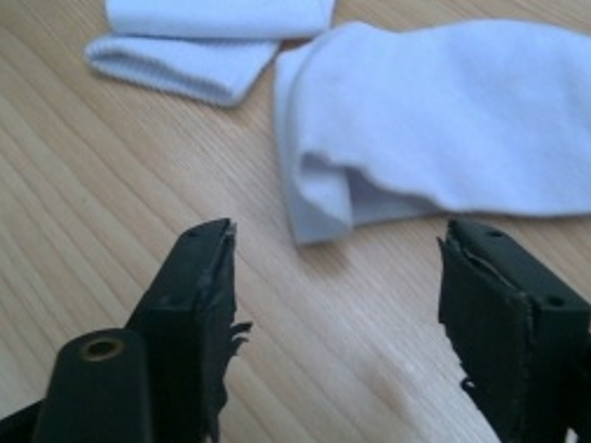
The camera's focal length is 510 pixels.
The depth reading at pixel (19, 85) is 0.213 metres.
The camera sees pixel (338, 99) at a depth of 0.167 metres.
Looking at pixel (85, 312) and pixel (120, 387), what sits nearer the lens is pixel (120, 387).
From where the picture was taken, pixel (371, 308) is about 0.162 metres away.
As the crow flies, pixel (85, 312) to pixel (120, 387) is 0.118 metres.
